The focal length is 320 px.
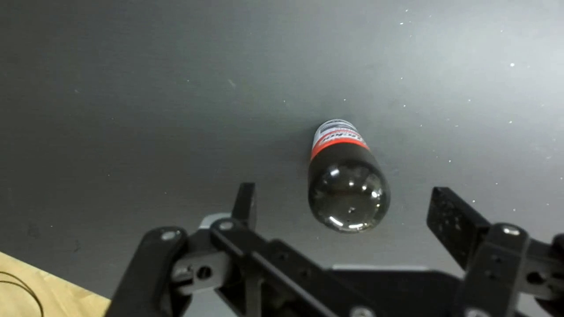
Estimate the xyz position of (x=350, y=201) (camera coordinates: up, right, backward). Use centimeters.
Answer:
(-2.6, 4.1, -19.9)

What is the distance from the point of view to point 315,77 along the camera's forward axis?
359 mm

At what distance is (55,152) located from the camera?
0.420m

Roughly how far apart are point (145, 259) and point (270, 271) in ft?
0.126

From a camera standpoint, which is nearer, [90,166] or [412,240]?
[412,240]

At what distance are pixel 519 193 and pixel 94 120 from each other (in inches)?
20.08

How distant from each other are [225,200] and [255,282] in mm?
322

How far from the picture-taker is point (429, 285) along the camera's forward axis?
0.089 meters

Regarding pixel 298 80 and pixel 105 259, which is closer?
pixel 298 80

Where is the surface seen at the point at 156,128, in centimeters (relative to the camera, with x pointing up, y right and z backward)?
(3.9, -15.6, -39.5)

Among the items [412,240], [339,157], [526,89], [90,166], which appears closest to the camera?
[339,157]

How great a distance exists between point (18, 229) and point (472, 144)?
60.3 cm

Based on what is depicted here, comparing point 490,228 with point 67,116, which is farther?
point 67,116

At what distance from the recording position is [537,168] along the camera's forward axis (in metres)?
0.356

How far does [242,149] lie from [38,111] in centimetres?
26.5

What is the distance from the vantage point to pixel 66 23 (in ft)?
1.236

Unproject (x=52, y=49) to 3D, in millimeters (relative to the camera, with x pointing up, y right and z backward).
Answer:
(132, -276, -387)

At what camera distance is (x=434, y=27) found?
33.4 cm

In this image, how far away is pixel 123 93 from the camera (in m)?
0.390

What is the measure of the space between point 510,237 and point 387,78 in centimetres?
26.8

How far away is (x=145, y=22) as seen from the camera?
36.6 cm

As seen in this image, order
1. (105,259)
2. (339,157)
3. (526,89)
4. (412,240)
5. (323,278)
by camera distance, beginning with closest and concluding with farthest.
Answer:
(323,278) → (339,157) → (526,89) → (412,240) → (105,259)

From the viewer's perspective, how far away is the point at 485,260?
0.299ft
